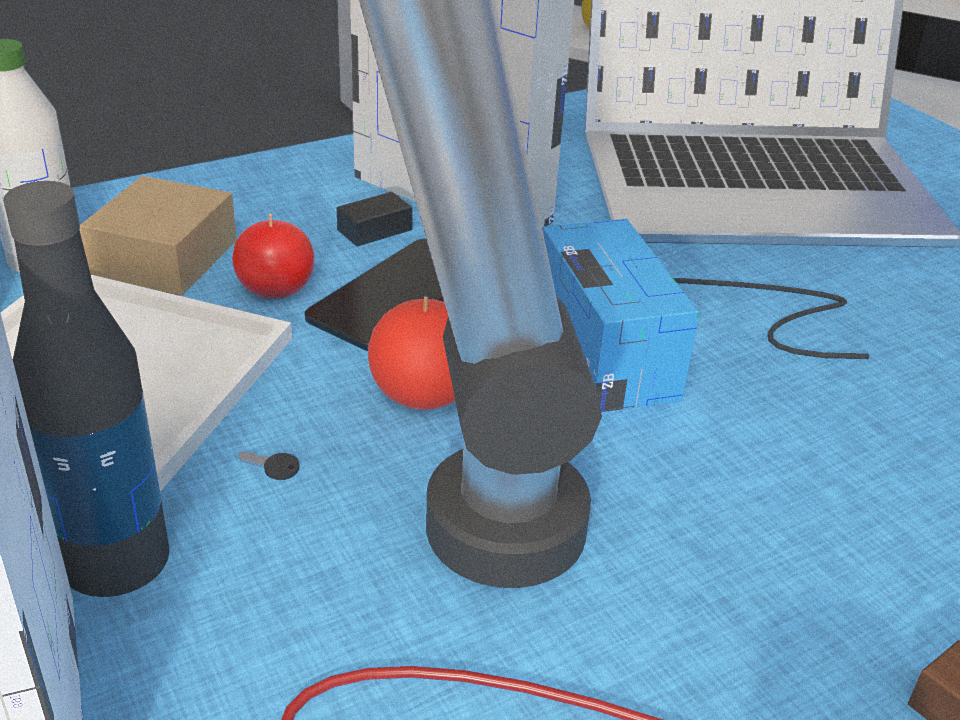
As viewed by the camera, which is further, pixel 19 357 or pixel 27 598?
pixel 19 357

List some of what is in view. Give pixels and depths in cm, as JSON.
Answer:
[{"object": "key", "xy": [273, 464], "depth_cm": 69.6}, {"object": "block", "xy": [374, 218], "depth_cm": 92.0}]

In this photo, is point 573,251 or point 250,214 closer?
point 573,251

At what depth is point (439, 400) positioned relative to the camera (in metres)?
0.725

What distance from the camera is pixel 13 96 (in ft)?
2.610

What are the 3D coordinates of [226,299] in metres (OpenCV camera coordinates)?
(-0.196, -0.047, 0.853)

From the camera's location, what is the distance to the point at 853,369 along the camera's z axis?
81.4 cm

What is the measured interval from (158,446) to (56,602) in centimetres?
19.9

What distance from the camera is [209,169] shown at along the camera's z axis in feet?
3.376

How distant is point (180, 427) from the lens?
28.42 inches

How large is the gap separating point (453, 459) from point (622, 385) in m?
0.150

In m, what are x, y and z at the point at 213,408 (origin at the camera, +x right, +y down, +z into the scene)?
(-0.174, 0.032, 0.721)

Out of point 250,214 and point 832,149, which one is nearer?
point 250,214

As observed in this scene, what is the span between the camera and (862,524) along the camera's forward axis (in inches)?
26.81

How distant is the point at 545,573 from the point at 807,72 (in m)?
0.697

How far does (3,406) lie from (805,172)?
81.2 cm

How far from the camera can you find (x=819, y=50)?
1.099 metres

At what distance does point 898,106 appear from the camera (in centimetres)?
122.8
